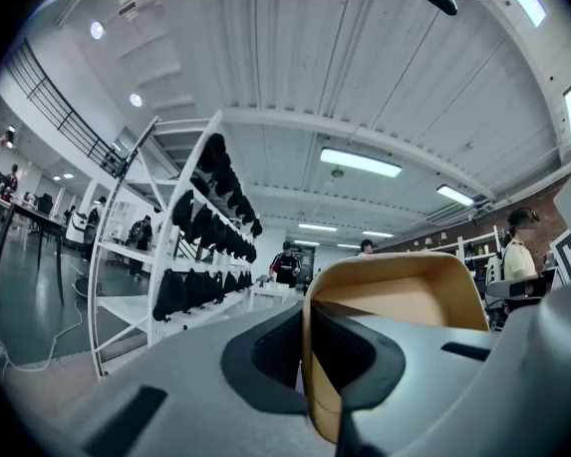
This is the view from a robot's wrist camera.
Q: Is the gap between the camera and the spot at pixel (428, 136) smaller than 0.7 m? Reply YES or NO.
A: NO.
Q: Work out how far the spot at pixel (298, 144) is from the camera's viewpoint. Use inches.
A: Around 82.4 in.
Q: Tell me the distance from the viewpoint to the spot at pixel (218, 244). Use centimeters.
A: Around 121.7 cm.
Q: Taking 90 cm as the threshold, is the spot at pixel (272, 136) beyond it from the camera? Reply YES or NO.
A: YES.
